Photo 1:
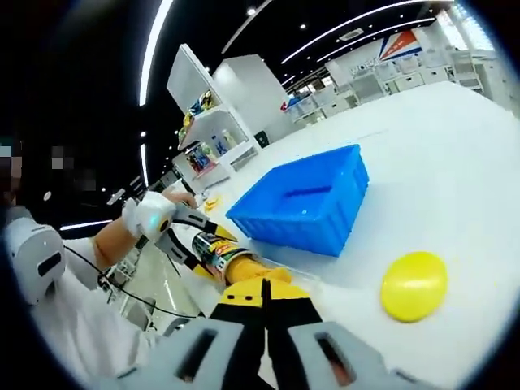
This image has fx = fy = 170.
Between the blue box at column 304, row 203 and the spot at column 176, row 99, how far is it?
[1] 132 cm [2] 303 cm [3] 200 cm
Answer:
3
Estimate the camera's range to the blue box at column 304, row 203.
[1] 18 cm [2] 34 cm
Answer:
2
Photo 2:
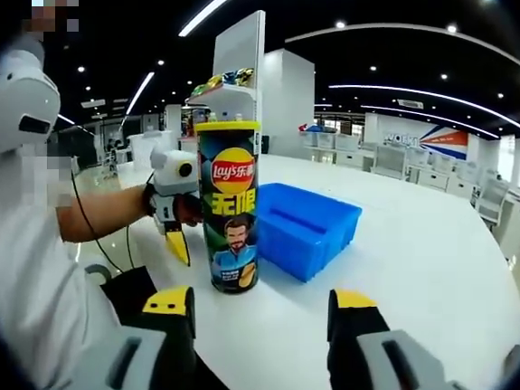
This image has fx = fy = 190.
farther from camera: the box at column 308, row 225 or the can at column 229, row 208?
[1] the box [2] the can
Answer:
1
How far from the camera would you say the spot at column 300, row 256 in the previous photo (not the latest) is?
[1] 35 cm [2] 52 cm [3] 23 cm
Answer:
3
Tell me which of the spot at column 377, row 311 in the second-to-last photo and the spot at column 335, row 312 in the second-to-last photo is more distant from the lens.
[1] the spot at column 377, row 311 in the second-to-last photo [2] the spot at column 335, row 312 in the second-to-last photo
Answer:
2
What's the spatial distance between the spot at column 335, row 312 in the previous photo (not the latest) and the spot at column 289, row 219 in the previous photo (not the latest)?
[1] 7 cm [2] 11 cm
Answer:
2
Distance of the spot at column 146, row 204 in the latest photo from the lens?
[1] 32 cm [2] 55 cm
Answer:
1
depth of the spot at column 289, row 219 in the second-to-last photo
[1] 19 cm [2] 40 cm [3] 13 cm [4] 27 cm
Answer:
1
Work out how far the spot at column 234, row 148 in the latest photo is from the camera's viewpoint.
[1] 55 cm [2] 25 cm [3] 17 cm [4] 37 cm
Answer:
3
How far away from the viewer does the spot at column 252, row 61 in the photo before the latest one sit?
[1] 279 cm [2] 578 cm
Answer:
1
